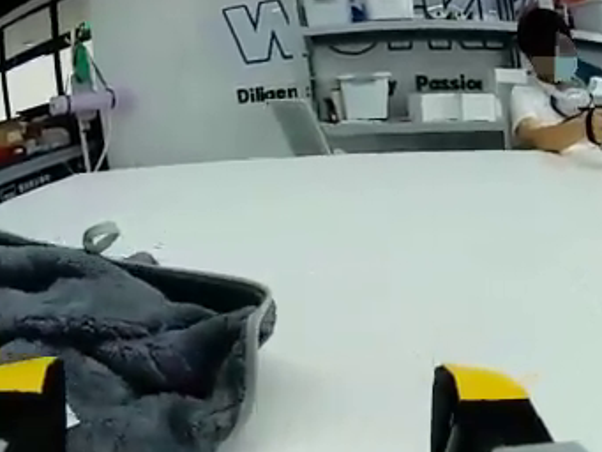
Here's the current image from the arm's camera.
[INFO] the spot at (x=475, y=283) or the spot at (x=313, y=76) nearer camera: The spot at (x=475, y=283).
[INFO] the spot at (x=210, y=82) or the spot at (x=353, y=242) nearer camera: The spot at (x=353, y=242).
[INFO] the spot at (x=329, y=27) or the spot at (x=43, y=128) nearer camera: The spot at (x=329, y=27).
